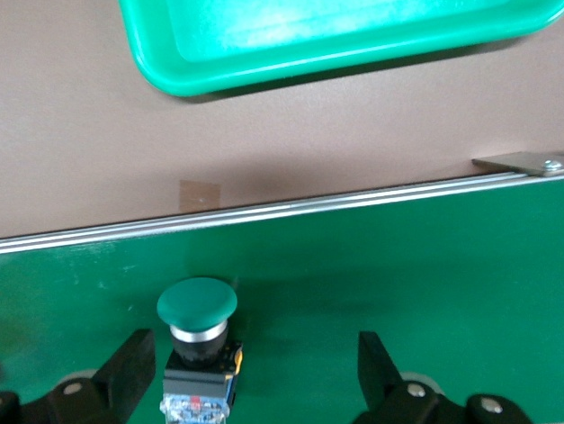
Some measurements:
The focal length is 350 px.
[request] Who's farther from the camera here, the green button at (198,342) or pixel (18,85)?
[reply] Pixel (18,85).
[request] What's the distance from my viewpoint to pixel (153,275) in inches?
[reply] Around 7.4in.
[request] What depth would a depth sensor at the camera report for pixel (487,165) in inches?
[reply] Around 8.8in.
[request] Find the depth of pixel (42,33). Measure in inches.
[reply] Around 8.9in.
